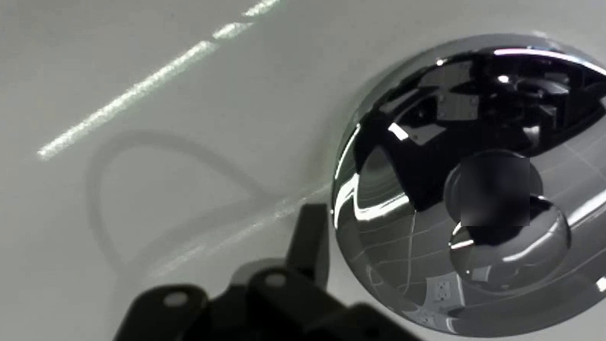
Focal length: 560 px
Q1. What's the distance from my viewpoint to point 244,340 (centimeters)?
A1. 11.6

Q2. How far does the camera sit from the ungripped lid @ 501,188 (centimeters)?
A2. 20.5

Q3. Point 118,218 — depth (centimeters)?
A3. 25.0

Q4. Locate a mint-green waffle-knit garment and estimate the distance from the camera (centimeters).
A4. no mint-green waffle-knit garment in view

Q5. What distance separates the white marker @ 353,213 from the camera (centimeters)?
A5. no white marker in this image

